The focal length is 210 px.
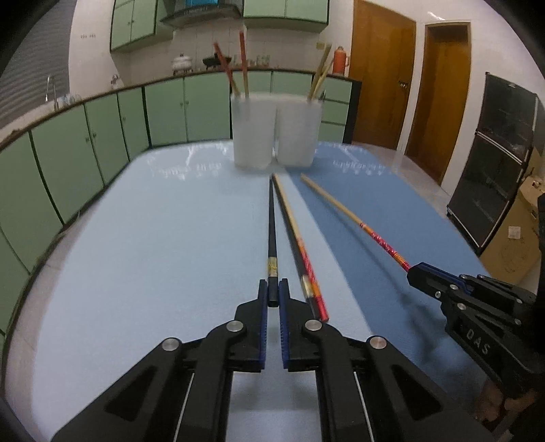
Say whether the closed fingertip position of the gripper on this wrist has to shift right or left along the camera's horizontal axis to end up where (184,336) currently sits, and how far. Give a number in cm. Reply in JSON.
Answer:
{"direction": "left", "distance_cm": 6.5}

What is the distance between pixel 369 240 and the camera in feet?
0.723

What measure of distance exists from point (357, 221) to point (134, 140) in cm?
210.3

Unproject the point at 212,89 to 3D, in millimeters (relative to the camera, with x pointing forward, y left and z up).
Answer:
(1529, 550, 1297)

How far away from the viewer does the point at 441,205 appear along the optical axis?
1353 mm

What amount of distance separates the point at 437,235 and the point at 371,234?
14.2 centimetres

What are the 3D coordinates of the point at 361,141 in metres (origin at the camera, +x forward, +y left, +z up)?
(2.349, -1.152, 1.162)

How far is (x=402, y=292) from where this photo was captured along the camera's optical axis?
16.7 centimetres

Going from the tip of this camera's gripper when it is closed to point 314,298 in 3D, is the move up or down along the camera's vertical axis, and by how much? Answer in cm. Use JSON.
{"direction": "down", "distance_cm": 1.9}

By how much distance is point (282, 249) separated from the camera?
0.205 metres

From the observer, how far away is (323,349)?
2.42 inches

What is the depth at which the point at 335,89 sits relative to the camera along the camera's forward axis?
151.1 centimetres

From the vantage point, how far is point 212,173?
0.321 m

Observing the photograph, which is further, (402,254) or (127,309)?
(402,254)

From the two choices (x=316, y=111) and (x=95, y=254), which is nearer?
(x=95, y=254)

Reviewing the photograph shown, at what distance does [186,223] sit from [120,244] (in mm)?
86

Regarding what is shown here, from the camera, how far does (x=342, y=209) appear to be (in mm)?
253

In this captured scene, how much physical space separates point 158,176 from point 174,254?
0.644 feet

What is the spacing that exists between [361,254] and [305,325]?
0.152m

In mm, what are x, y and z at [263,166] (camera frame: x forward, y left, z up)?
(345, 14, 111)

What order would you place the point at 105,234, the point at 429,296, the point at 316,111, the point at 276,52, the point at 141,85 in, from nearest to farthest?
the point at 429,296 → the point at 105,234 → the point at 316,111 → the point at 141,85 → the point at 276,52

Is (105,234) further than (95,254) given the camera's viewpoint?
Yes

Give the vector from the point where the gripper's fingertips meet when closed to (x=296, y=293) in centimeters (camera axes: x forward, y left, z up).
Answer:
(3.7, -2.1, -1.7)

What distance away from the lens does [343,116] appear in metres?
1.685

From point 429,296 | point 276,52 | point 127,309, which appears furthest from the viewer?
point 276,52

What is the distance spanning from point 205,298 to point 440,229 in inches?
13.17

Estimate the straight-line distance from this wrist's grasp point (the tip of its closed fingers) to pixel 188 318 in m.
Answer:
0.074
